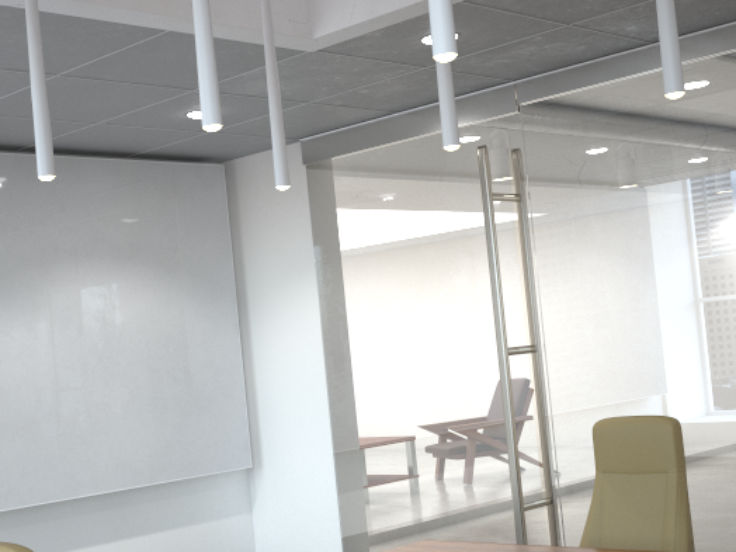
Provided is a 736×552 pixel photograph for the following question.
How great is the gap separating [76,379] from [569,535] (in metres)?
3.58

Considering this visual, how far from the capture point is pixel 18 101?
289 inches

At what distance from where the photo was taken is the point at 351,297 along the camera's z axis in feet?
30.8

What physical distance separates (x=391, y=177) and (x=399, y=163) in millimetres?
123

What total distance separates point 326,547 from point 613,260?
3350 mm

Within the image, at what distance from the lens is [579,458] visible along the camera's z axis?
8.12 meters

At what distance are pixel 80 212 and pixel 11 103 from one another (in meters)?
1.74

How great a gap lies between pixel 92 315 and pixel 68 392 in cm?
61

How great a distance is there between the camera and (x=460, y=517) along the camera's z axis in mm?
8760

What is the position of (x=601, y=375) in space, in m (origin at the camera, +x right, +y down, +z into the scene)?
(1.47, 0.63, 8.01)

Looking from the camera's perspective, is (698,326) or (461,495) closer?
(698,326)

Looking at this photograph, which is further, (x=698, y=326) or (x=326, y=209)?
(x=326, y=209)

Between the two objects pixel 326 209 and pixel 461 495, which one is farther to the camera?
pixel 326 209

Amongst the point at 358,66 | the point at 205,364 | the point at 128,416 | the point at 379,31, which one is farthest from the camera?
the point at 205,364

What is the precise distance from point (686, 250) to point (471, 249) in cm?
157

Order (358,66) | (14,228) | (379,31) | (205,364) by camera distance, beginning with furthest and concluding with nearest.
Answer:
(205,364), (14,228), (358,66), (379,31)

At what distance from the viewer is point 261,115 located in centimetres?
859

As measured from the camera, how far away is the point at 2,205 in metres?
8.50

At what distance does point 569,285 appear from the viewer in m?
8.15

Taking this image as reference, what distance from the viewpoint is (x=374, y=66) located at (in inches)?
294

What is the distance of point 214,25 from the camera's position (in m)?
6.14

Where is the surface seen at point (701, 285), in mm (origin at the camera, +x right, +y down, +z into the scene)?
(1964, 62, 7561)

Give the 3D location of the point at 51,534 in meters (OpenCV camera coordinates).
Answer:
(-2.27, 1.85, 8.72)
